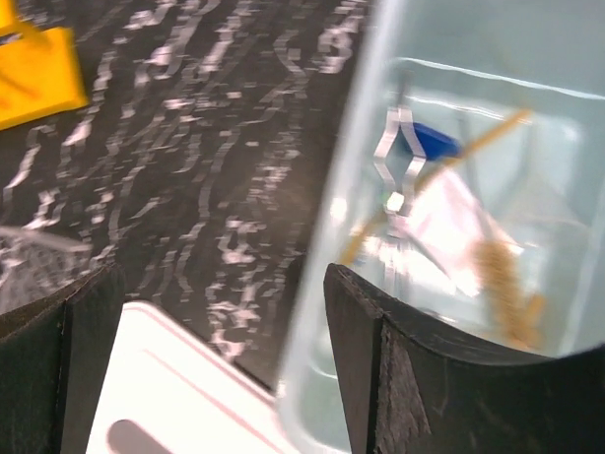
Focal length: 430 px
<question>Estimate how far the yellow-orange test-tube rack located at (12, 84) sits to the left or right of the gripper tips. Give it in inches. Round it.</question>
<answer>Just about 8 in to the left.</answer>
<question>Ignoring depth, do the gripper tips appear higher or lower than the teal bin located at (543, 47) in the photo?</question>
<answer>In the photo, the gripper tips appear lower than the teal bin located at (543, 47).</answer>
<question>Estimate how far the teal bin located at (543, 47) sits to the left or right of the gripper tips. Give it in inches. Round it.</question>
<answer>Just about 8 in to the right.</answer>
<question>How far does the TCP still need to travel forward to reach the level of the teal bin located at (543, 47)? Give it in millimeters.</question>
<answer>About 177 mm along the axis.</answer>
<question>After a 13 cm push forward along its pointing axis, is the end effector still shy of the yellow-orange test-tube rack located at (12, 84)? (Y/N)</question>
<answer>Y</answer>
